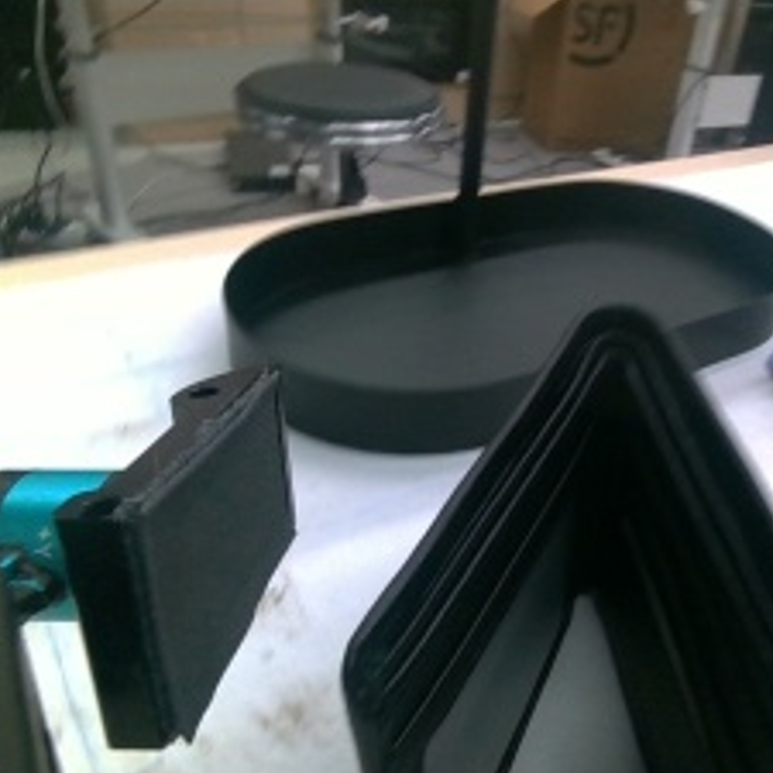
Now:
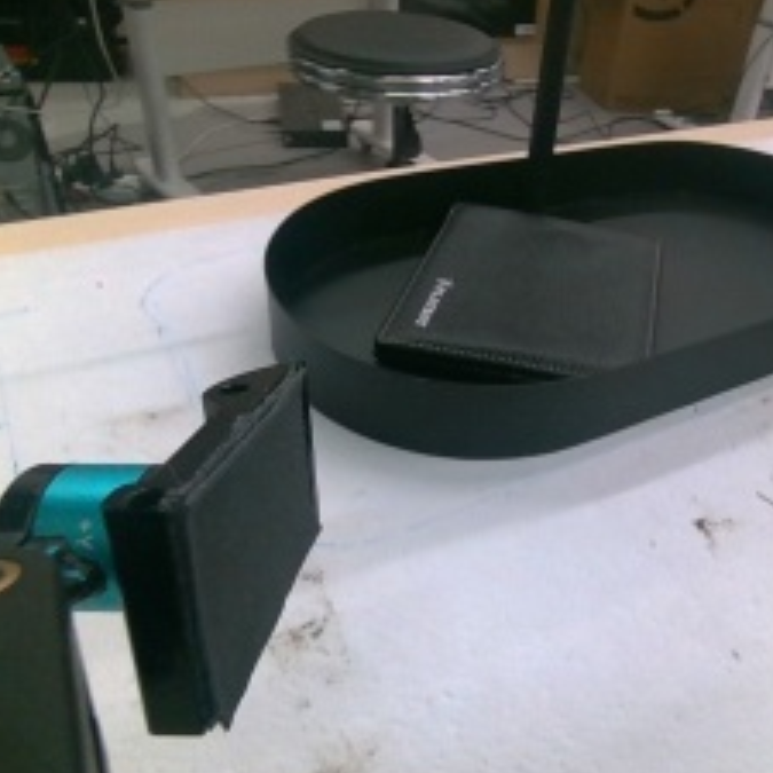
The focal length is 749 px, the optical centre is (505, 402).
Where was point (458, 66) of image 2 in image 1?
[401, 113]
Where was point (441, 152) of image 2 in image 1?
[387, 194]
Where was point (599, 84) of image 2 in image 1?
[540, 126]
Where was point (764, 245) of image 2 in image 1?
[672, 269]
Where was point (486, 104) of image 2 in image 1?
[430, 147]
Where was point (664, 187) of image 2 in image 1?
[584, 220]
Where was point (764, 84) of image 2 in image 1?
[695, 123]
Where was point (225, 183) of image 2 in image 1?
[173, 228]
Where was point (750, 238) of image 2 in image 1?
[660, 264]
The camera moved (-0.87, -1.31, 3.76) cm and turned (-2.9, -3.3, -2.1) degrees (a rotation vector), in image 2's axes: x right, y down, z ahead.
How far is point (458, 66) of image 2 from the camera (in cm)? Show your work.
In image 1: (401, 113)
Lens distortion: small
Without the rotation = (401, 113) rotated by (2.9, 3.3, 2.1) degrees = (454, 68)
Disparity in x = 454 − 458 = -4 px, too small to triangulate
Estimated depth ≈ 103.8 cm
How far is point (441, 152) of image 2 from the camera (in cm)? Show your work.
In image 1: (387, 194)
Lens distortion: small
Without the rotation = (387, 194) rotated by (2.9, 3.3, 2.1) degrees = (438, 151)
Disparity in x = 438 − 441 = -3 px, too small to triangulate
Estimated depth ≈ 208.1 cm
